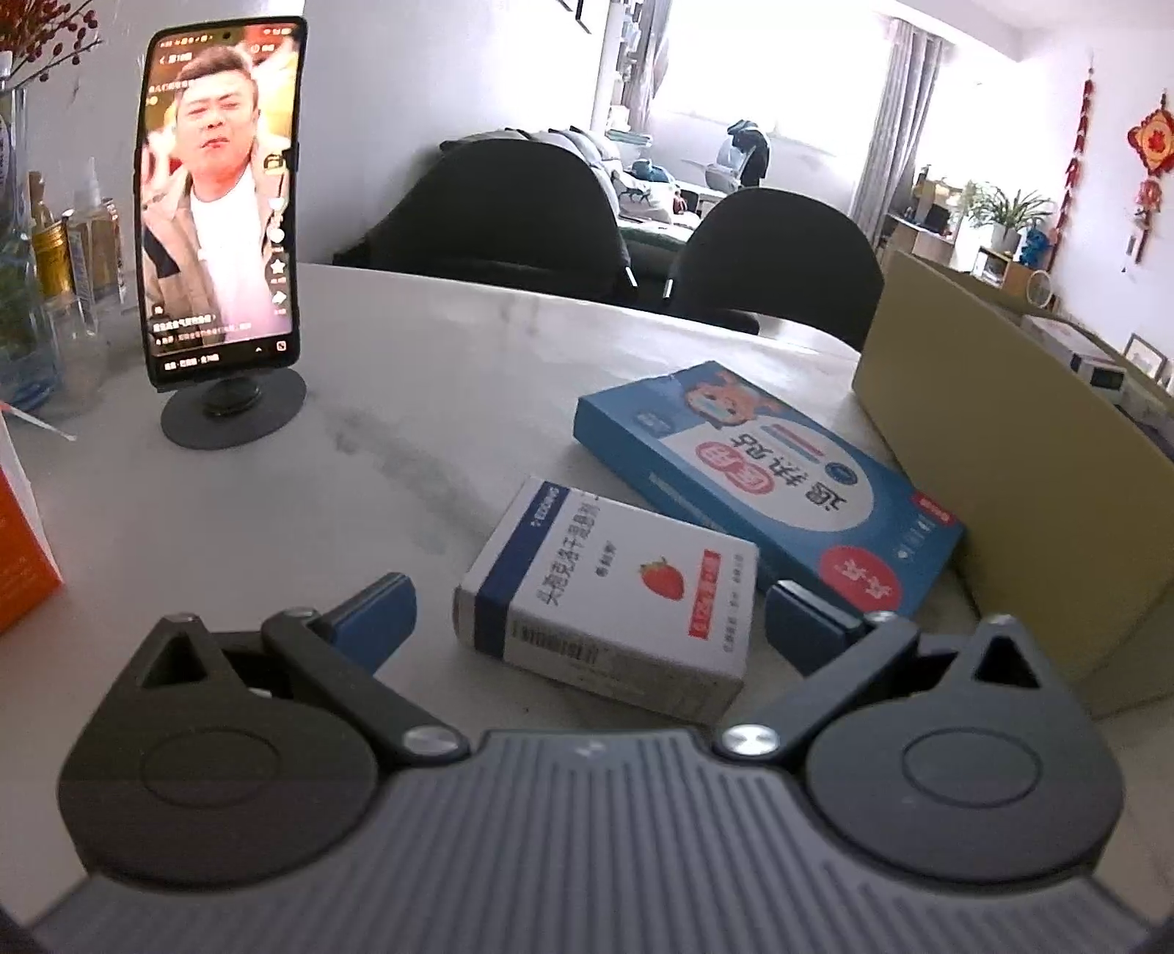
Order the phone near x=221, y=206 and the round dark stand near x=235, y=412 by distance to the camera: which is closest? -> the phone
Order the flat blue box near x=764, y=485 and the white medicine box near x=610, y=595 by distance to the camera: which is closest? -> the white medicine box
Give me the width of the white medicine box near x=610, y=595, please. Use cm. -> approximately 8.4 centimetres
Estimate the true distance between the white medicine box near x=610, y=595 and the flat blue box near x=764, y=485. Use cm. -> approximately 10.0 centimetres
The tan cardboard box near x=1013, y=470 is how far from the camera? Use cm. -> approximately 19.2 centimetres
